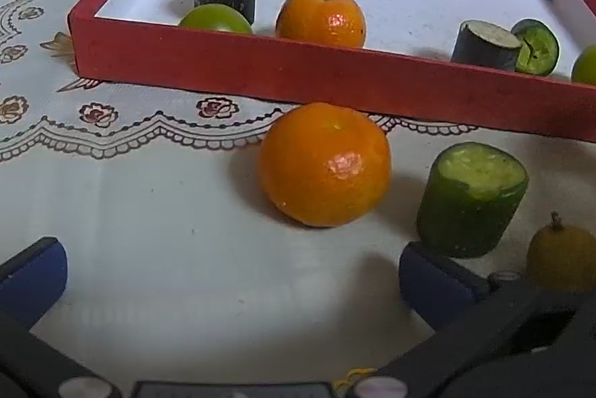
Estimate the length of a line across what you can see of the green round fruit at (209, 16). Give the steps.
Actual size: about 2.7 cm
Edge pixels: (186, 14), (246, 20)
Size in pixels = sqrt((246 - 186)^2 + (20 - 14)^2) = 60 px
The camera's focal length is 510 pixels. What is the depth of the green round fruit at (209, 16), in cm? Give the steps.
Depth = focal length * actual size / size in pixels = 510 * 2.7 / 60 = 22.9 cm
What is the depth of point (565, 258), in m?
0.134
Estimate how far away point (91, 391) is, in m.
0.061
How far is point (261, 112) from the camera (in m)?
0.222
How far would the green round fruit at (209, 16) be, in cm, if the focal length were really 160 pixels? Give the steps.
Depth = focal length * actual size / size in pixels = 160 * 2.7 / 60 = 7.2 cm
